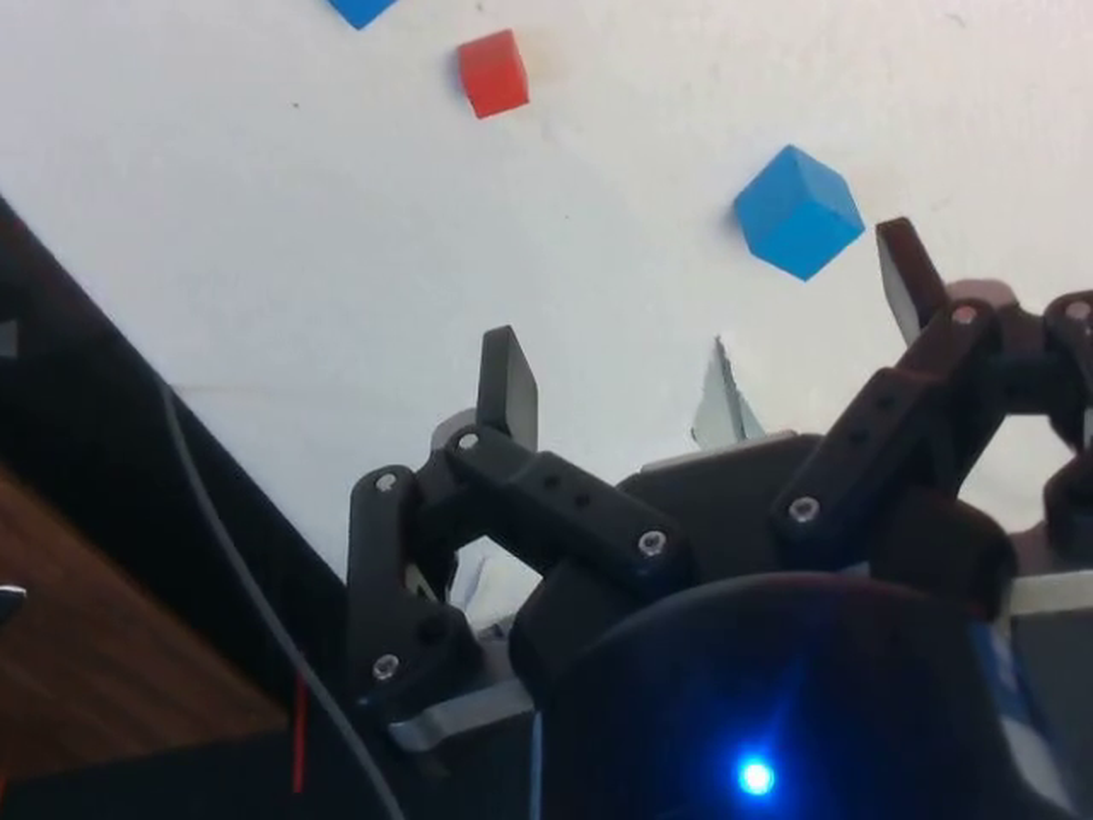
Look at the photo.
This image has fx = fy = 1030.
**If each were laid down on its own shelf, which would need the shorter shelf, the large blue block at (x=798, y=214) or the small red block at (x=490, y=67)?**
The small red block

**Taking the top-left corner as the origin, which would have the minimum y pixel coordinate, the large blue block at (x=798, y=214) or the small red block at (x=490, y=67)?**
The small red block

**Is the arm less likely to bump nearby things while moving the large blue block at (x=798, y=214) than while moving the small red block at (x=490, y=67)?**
No

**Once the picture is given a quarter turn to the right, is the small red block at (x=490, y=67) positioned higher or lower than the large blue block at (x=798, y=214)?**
Higher

